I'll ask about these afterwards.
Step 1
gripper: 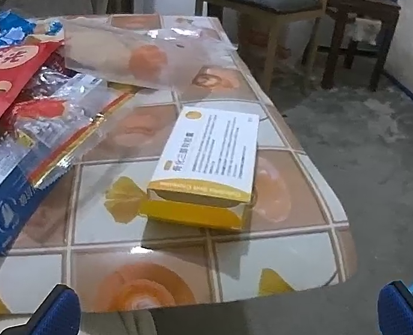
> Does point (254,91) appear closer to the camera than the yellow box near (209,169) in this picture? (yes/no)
No
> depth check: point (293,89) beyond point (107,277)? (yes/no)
Yes
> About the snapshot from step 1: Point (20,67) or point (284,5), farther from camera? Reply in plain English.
Point (284,5) is further away.
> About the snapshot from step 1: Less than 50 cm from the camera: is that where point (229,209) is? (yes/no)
Yes
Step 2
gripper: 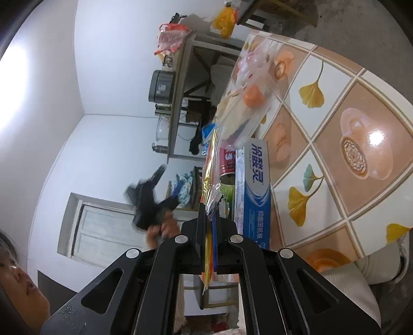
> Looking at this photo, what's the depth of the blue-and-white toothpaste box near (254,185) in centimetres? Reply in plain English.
Approximately 23.7 cm.
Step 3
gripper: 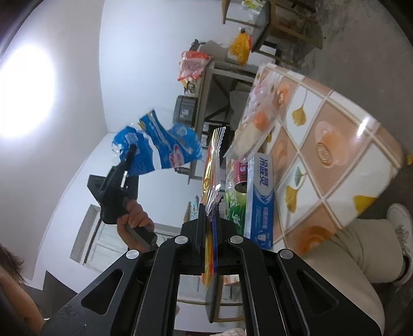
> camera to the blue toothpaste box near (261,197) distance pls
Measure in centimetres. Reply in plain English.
29.2 cm from the camera.
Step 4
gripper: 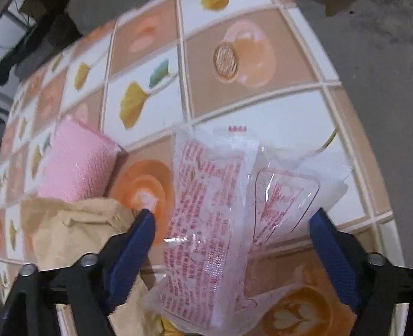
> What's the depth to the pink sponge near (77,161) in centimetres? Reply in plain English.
Somewhere near 16.5 cm.
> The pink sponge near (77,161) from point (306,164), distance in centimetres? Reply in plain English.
Close to 16.2 cm.
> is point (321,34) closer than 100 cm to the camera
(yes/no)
Yes
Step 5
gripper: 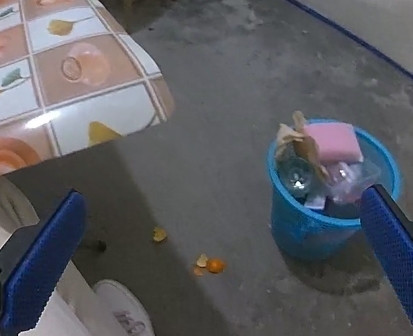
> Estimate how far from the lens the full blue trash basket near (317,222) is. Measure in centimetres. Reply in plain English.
Its depth is about 51.2 cm.
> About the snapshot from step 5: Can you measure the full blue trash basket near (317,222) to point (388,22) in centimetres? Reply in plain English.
~104.9 cm
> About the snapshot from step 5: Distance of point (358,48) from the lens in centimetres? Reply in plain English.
About 127.4 cm.
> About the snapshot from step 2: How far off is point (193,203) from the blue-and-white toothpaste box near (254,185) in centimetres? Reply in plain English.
Best guess: 153.5 cm.
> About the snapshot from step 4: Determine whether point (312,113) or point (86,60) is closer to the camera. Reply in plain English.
Looks like point (312,113).
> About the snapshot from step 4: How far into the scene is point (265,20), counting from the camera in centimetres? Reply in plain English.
Around 16.1 cm.
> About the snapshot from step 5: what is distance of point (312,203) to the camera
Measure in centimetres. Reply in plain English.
Looks like 56.4 cm.
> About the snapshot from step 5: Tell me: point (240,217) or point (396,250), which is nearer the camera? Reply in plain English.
Point (396,250).
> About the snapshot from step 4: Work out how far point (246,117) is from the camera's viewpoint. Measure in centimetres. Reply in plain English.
Depth: 14.8 cm.
